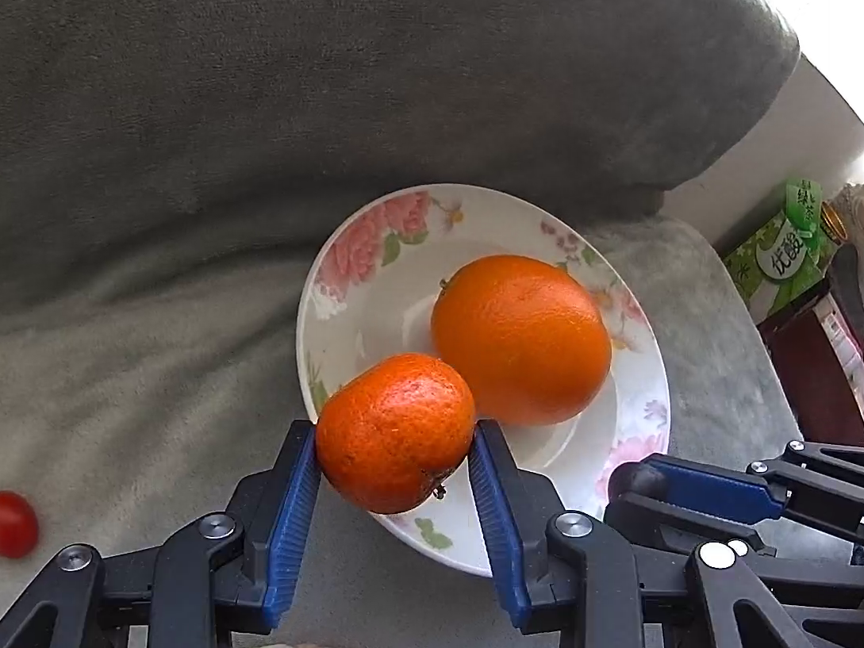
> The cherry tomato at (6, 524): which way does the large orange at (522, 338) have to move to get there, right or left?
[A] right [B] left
[B] left
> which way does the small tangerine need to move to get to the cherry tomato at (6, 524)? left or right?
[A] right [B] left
[B] left
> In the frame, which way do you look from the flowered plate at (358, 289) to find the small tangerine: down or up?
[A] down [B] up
[A] down
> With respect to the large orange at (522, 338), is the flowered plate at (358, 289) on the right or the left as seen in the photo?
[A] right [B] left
[B] left
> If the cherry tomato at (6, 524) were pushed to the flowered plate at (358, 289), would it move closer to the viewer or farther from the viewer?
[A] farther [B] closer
[A] farther
